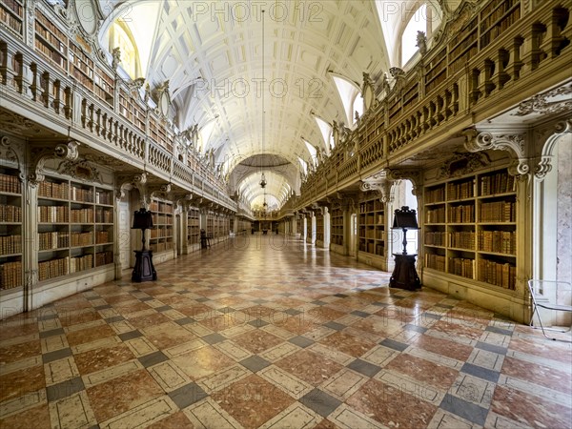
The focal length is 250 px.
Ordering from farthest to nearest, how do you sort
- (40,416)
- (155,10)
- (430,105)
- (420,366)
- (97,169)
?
(155,10), (97,169), (430,105), (420,366), (40,416)

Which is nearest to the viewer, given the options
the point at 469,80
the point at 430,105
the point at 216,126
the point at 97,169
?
the point at 469,80

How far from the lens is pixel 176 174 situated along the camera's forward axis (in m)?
9.41

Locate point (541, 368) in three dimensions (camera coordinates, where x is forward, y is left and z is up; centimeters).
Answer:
(249, -256, -154)

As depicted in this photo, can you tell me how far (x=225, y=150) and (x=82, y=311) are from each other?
20.9 meters

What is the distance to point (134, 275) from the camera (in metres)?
6.49

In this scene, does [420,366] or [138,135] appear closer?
[420,366]

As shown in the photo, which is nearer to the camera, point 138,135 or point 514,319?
point 514,319

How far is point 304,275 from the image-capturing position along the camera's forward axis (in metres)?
7.40

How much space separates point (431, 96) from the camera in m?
4.25

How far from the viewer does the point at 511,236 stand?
4047mm

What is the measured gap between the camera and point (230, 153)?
25672mm

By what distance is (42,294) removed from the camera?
455cm

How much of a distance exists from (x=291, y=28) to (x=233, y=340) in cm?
1266

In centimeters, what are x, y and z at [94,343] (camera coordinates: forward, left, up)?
(301, 231, -156)

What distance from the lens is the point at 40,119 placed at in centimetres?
352

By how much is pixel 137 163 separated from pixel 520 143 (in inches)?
300

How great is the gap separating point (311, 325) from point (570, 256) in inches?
154

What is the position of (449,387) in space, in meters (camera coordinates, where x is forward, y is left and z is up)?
(2.17, -1.43, -1.51)

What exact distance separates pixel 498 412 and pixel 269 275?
584 centimetres

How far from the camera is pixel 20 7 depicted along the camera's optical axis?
3574mm

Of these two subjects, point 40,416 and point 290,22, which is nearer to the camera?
point 40,416

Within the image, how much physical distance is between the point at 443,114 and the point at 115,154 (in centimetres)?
628
